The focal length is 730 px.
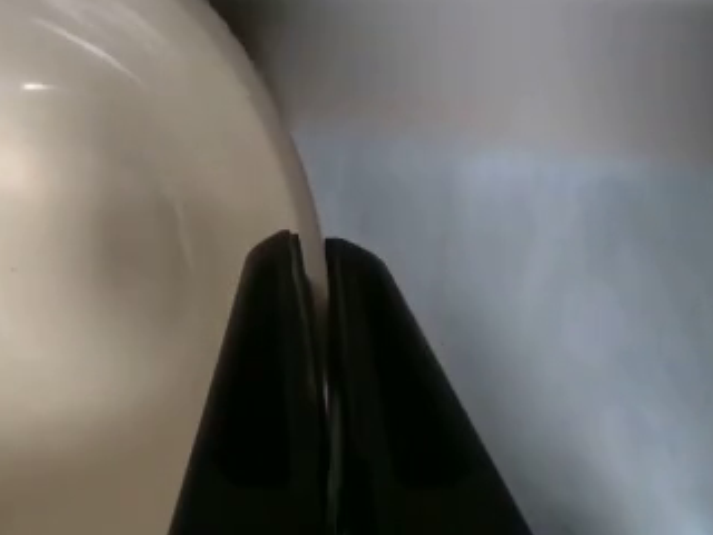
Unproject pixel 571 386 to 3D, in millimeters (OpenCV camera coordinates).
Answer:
(180, 102, 651)

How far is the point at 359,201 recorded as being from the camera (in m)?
0.686

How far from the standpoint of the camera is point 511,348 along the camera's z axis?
0.661 m

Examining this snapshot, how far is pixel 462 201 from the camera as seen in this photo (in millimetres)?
672

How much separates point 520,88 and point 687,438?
12.51 inches

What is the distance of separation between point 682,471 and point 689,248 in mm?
183

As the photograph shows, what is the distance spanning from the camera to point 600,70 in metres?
0.562

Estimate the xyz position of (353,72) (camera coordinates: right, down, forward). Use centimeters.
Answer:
(-0.5, -15.5, 58.8)

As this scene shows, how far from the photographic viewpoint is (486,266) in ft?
2.190

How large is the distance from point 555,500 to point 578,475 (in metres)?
0.028

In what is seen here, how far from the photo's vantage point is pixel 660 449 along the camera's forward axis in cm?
63.7

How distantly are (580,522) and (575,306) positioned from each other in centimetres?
18.4

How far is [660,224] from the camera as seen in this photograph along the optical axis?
2.120 ft

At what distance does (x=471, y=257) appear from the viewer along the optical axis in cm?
67.0

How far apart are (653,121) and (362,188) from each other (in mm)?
246

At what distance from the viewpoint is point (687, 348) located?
638 millimetres

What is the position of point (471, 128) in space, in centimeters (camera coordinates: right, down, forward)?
(8.5, -10.7, 58.2)

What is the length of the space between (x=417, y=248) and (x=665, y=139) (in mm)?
217
